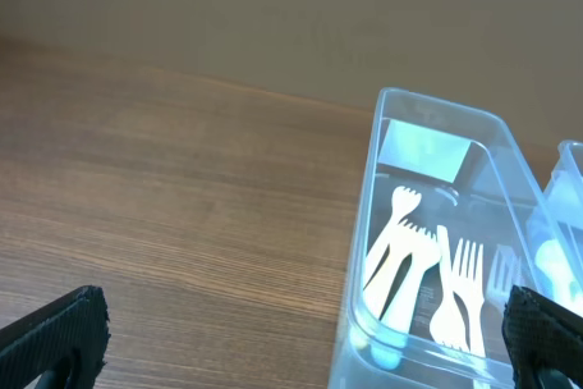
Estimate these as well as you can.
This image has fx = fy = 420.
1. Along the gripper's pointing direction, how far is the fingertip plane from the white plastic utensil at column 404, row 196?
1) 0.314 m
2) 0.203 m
1) 0.314 m
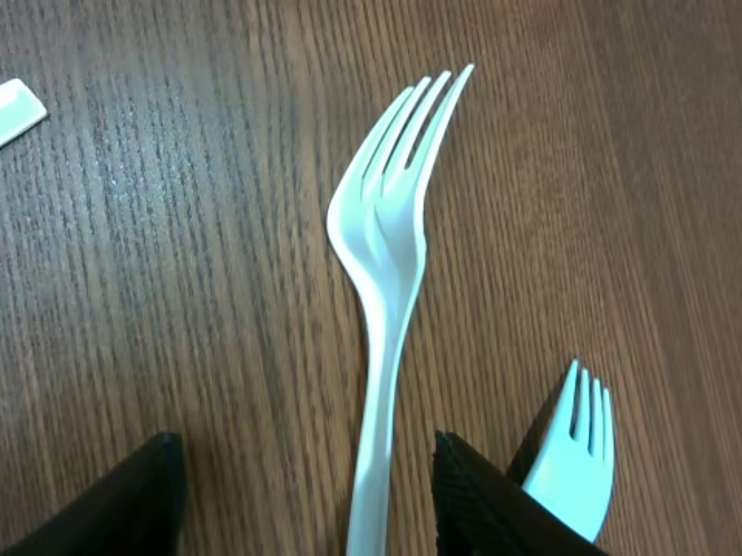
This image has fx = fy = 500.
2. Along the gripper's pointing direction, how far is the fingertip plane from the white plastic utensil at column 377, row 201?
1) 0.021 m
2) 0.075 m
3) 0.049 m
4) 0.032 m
3) 0.049 m
